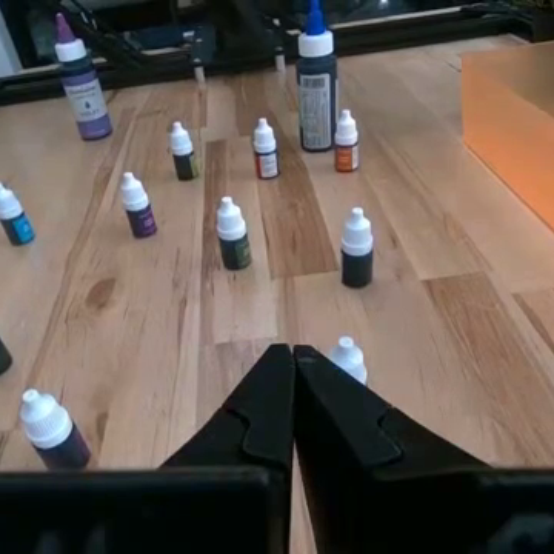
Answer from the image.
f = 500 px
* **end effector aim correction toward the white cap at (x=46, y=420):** 8.9 cm to the left; 6.9 cm down
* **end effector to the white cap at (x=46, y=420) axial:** 7.3 cm
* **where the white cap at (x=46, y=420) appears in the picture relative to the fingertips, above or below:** below
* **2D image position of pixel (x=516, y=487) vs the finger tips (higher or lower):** lower
